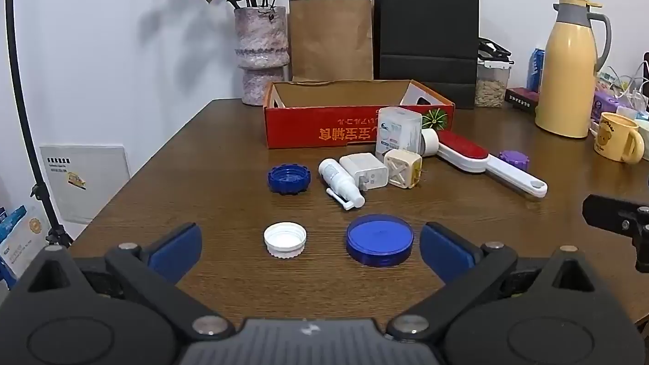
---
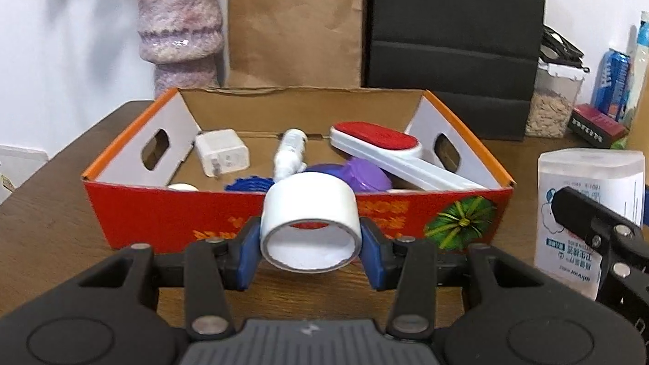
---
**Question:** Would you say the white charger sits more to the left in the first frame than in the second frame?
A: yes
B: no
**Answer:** B

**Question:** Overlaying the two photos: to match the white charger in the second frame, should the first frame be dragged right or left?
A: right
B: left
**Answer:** B

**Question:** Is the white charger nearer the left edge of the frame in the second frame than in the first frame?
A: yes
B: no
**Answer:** A

